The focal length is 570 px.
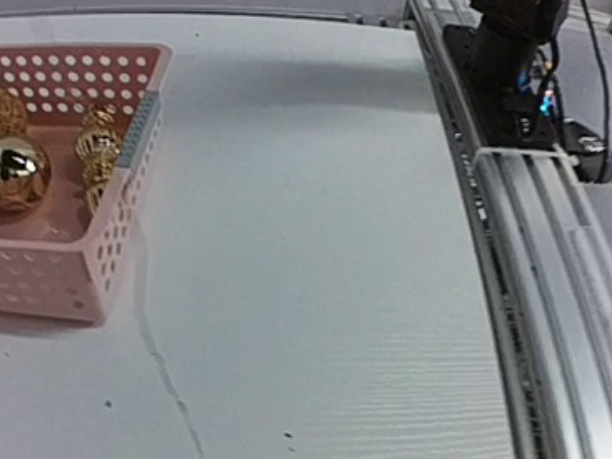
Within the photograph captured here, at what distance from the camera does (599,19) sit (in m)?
0.681

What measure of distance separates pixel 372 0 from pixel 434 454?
550 mm

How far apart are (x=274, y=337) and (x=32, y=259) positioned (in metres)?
0.153

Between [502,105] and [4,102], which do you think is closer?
[4,102]

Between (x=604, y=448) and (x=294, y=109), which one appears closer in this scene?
(x=604, y=448)

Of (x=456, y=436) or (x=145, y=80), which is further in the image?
(x=145, y=80)

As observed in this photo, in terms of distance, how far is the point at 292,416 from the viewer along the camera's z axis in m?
0.315

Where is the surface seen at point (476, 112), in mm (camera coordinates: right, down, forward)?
(156, -107, 499)

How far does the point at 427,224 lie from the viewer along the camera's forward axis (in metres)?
0.423

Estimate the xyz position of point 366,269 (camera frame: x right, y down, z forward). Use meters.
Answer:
(0.041, 0.027, 0.390)

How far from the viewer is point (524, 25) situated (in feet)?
1.459

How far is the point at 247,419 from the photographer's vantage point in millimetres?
311

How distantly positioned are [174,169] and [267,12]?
1.060 ft

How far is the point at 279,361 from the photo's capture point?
13.31 inches

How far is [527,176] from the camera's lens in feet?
1.498

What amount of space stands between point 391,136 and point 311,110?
75 millimetres

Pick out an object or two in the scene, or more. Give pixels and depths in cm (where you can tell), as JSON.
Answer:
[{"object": "wire", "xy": [192, 433]}, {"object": "gold ball", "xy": [14, 171], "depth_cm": 36.4}, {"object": "metal rail", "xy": [581, 358], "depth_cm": 34.2}]

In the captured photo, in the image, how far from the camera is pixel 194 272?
0.375 metres
